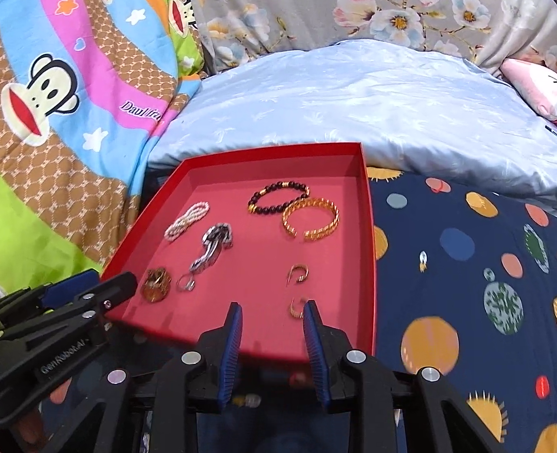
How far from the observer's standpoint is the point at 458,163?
26.1 cm

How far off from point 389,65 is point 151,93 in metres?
0.70

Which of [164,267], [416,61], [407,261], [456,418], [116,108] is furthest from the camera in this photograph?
[416,61]

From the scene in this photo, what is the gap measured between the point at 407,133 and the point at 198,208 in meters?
0.29

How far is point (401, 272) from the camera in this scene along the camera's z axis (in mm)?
197

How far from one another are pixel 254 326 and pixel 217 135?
30.7 cm

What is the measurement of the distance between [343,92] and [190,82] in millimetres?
482

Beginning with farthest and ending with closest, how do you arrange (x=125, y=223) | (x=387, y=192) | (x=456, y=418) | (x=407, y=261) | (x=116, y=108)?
(x=116, y=108)
(x=125, y=223)
(x=387, y=192)
(x=407, y=261)
(x=456, y=418)

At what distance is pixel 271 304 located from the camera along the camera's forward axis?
0.656 ft

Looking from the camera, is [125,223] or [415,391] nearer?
[415,391]

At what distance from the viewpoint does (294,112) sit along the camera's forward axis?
1.293 feet

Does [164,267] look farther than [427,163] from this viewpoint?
No

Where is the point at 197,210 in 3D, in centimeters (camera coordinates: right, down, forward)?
(-10.0, -2.1, 30.2)

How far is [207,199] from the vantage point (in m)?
0.33

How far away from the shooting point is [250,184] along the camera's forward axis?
0.33 m

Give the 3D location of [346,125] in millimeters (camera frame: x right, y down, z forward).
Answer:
(97, -145, 329)

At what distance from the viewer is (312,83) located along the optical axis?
0.53 meters

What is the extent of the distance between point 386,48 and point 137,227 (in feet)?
3.27

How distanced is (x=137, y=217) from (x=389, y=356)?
0.41m

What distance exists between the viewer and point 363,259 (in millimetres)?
207

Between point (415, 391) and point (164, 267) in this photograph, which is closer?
point (415, 391)

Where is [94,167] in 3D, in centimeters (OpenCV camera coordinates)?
(-34.4, -12.0, 37.2)

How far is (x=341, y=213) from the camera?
0.853 feet
